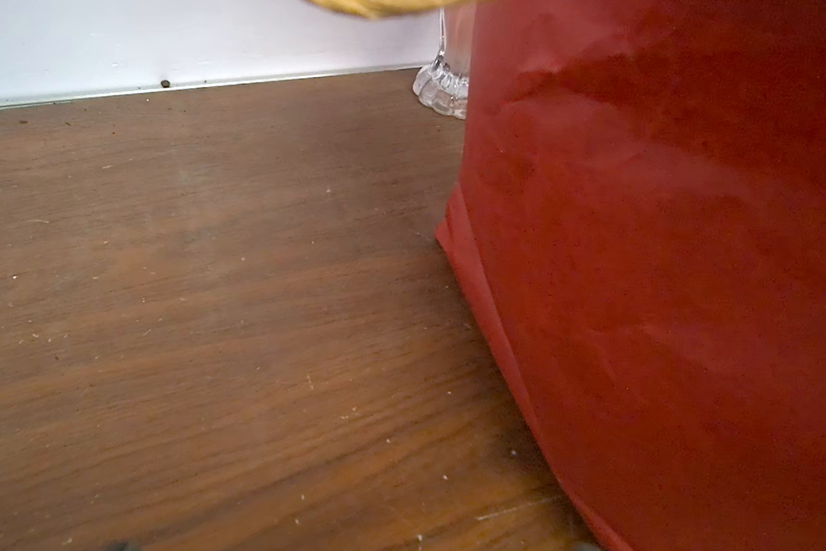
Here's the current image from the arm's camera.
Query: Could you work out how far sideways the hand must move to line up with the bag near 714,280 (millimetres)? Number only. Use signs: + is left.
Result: -93
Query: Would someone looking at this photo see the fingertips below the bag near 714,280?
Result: yes
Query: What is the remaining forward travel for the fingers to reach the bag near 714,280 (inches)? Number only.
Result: 1.6
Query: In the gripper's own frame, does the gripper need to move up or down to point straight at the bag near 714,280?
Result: up
